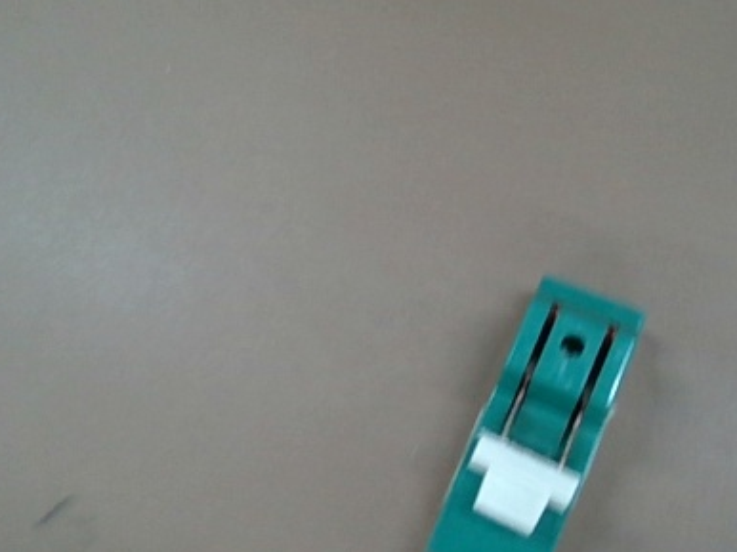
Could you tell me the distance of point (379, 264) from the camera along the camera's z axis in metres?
0.34

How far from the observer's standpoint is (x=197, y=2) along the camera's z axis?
402 millimetres

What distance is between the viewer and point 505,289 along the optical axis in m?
0.33

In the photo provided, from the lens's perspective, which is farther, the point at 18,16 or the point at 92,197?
the point at 18,16

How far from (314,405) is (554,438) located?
110 millimetres

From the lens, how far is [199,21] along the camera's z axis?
1.307 ft

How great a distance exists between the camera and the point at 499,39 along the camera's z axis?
1.198 ft

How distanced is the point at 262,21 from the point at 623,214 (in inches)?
8.10

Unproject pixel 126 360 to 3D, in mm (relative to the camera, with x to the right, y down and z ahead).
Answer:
(-111, 39, 345)

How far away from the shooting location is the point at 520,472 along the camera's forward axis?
0.828 feet

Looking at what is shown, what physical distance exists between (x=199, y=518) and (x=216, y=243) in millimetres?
126

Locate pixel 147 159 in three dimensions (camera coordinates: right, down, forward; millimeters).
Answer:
(-108, -57, 377)

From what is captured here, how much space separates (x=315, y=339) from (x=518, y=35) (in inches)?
6.92

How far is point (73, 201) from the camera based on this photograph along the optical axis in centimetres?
37.7

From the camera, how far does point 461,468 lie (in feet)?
0.89

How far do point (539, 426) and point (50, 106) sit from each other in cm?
29.8

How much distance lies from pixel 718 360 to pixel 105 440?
0.27m

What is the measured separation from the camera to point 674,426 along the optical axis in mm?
293

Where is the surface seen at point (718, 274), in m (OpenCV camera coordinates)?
(0.150, -0.001, 0.310)

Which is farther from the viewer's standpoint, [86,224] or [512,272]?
[86,224]

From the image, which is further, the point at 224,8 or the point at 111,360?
the point at 224,8

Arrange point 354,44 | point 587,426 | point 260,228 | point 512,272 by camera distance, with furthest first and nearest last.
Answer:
point 354,44 → point 260,228 → point 512,272 → point 587,426

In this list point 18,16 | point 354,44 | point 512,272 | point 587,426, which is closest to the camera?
point 587,426
